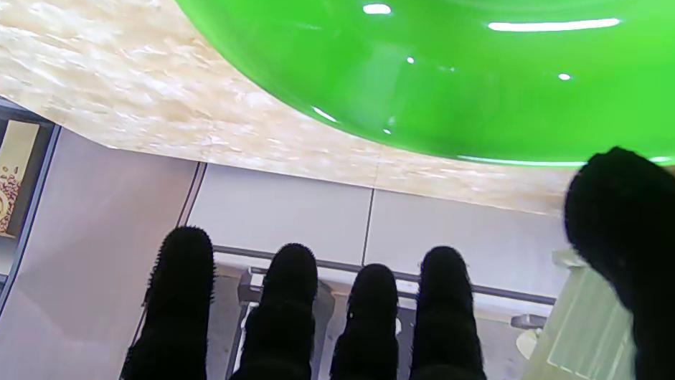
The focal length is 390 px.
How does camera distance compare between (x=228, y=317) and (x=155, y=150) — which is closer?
(x=228, y=317)

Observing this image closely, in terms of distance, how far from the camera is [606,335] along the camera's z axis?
0.932ft

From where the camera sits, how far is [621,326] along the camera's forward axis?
0.28 metres

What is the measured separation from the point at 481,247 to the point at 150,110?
396 millimetres

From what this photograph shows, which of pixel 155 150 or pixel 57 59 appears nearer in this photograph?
pixel 57 59

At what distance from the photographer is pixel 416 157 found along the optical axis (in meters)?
0.36

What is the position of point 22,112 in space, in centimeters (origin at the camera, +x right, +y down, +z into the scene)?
(-45.3, -11.1, 56.8)

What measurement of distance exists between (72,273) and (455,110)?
567 millimetres

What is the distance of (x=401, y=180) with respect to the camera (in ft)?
1.48

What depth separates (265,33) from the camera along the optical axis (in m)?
0.12

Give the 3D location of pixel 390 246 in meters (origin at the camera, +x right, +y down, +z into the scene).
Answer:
(0.065, 0.069, 0.483)

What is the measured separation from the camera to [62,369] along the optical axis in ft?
1.56

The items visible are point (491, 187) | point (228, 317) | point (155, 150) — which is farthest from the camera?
point (155, 150)

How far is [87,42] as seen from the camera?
251mm

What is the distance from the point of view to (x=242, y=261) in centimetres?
49.1

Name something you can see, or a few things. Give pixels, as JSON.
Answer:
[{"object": "bowl", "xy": [476, 34]}]

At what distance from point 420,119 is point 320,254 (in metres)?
0.35

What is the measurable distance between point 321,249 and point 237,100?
23.9cm
